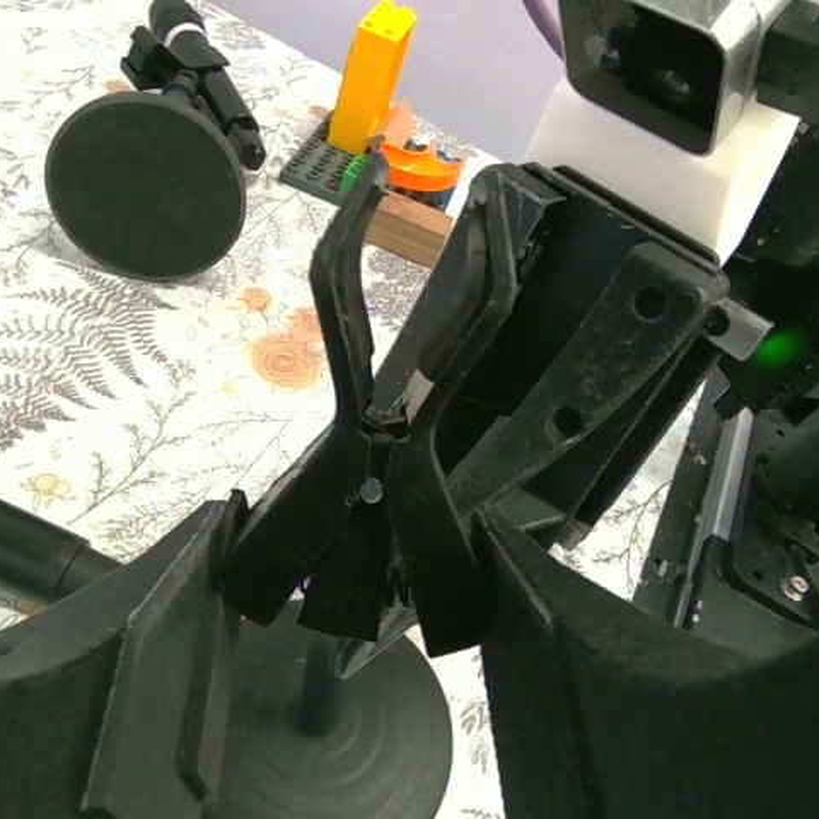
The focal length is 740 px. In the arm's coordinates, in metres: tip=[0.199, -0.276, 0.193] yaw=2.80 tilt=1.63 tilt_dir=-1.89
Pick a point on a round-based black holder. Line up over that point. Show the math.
Round-based black holder: at (142, 169)
Going straight down, the gripper lands at: (354, 509)
Error right in the image ≈ -0.098 m
Error up in the image ≈ 0.286 m
Image right, in the arm's axes = (cos(yaw), sin(yaw)) = (cos(2.80), sin(2.80)) = (-0.942, 0.335)
Image up, in the arm's axes = (-sin(yaw), cos(yaw)) = (-0.335, -0.942)
Move = error right * image right + error up * image up = -0.098 * (-0.942, 0.335) + 0.286 * (-0.335, -0.942) = (-0.003, -0.302) m
Goal = tip + move = (0.199, -0.276) + (-0.003, -0.302) = (0.196, -0.578) m
Length of the move = sqrt((-0.003)^2 + (-0.302)^2) = 0.302 m
Lined up already (within 0.02 m)? 0.302 >= 0.02, so no
